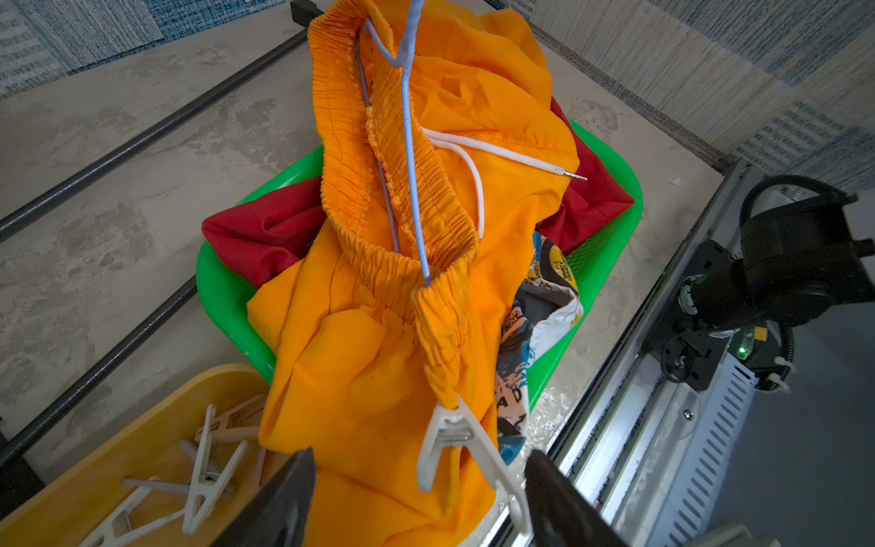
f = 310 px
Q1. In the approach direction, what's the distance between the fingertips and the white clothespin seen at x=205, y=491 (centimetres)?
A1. About 6.6 cm.

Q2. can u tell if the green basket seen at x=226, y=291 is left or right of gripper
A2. My answer: left.

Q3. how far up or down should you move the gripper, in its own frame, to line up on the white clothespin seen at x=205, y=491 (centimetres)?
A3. You'd move 14.7 cm down.

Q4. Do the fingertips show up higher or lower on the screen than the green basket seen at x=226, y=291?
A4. In the frame, the fingertips appear lower than the green basket seen at x=226, y=291.

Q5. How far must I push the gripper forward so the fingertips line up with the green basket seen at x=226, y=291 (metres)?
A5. Close to 0.123 m.

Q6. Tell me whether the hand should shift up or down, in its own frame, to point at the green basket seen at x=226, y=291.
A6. The gripper should go down.

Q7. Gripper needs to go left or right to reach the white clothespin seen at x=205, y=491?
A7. The white clothespin seen at x=205, y=491? left.

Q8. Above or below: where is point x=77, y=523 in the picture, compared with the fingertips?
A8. In the picture, point x=77, y=523 is below the fingertips.

